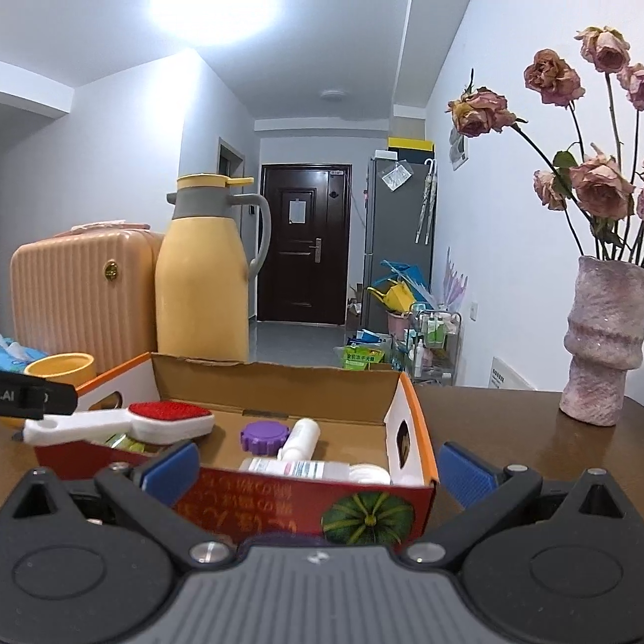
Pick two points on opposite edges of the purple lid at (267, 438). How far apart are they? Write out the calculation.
Actual size: about 4.8 cm
Opposite edges: (239, 437), (286, 439)
Apparent size = sqrt((286 - 239)^2 + (439 - 437)^2) = 47 px
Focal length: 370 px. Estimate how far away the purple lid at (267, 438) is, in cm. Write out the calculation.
Distance from the camera = focal length * actual size / apparent size = 370 * 4.8 / 47 = 37.8 cm
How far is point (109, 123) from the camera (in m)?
2.33
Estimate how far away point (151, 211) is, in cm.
251.5
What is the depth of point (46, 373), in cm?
38.2
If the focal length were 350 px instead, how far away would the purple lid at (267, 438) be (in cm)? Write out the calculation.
Distance from the camera = focal length * actual size / apparent size = 350 * 4.8 / 47 = 35.7 cm
